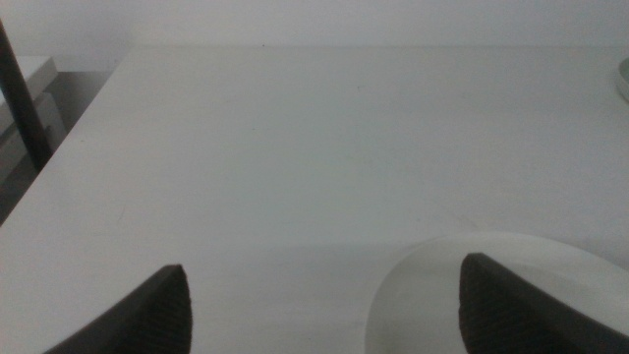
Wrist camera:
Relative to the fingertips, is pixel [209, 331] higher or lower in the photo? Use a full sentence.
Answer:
In the photo, pixel [209, 331] appears lower than the fingertips.
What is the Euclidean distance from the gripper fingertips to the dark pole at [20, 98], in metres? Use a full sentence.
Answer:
Measured at the fingertips, my distance to the dark pole at [20, 98] is 0.371m.
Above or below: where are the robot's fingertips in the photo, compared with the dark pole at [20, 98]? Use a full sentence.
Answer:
The robot's fingertips appear below the dark pole at [20, 98] in the photo.
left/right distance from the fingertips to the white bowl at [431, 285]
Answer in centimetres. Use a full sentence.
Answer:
The arm's lateral step to align the jaws with the white bowl at [431, 285] is 7.2cm to the right.
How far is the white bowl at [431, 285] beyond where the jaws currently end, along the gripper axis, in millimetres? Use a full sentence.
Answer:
Along the gripper's pointing direction, the white bowl at [431, 285] lies ahead of the fingertips by 142mm.
